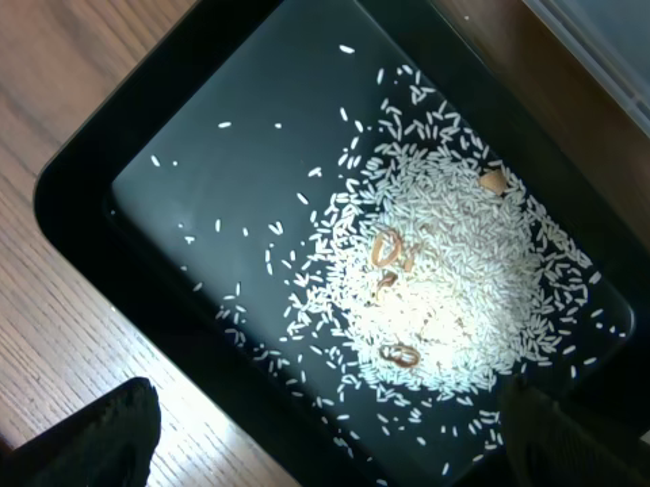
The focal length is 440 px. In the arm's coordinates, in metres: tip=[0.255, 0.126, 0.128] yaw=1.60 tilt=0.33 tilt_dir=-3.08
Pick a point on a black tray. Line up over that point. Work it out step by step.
Black tray: at (113, 204)
Spot straight below the gripper: (326, 277)
Gap right in the picture ≈ -0.112 m
Gap up in the picture ≈ 0.036 m
Picture right, in the arm's axes = (cos(yaw), sin(yaw)) = (cos(1.60), sin(1.60)) = (-0.029, 1.000)
Picture up, in the arm's axes = (-sin(yaw), cos(yaw)) = (-1.000, -0.029)
Move = gap right × picture right + gap up × picture up = -0.112 × (-0.029, 1.000) + 0.036 × (-1.000, -0.029) = (-0.033, -0.113) m
Goal = tip + move = (0.255, 0.126) + (-0.033, -0.113) = (0.222, 0.013) m
Length of the move = √((-0.033)² + (-0.113)²) = 0.118 m
Lined up already (within 0.02 m)? 0.118 ≥ 0.02, so no
